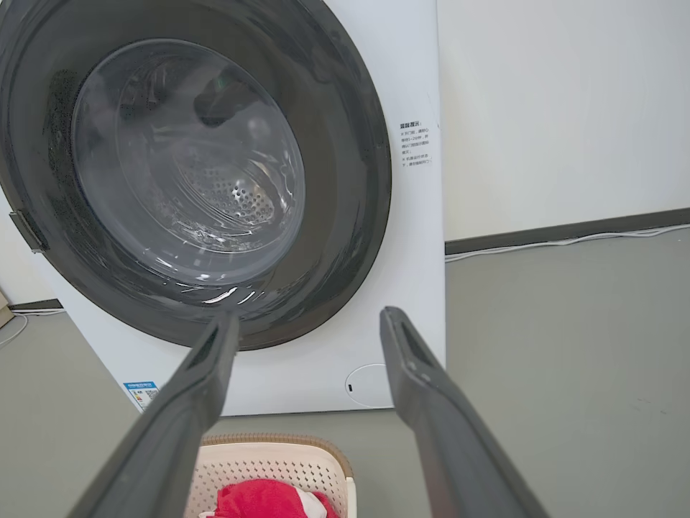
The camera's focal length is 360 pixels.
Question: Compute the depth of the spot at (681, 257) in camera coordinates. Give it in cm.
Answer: about 80.8 centimeters

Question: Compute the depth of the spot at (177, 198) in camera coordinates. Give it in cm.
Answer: about 45.1 centimeters

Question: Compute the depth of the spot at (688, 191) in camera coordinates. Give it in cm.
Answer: about 86.9 centimeters

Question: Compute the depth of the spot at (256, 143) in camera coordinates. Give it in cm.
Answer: about 40.2 centimeters

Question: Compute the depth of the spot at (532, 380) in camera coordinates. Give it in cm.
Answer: about 62.6 centimeters

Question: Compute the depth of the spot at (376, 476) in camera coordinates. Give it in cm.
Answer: about 52.6 centimeters

